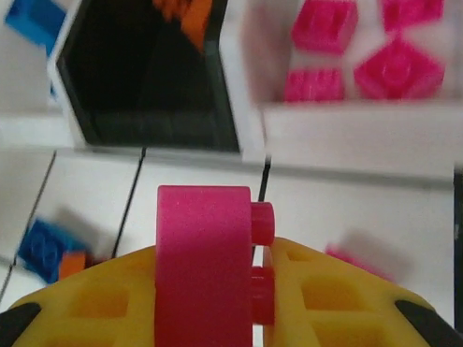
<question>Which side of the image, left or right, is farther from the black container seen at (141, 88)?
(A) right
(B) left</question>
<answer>(A) right</answer>
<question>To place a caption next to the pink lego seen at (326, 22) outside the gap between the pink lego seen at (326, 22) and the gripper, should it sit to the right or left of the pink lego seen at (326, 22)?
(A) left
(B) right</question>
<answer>(B) right</answer>
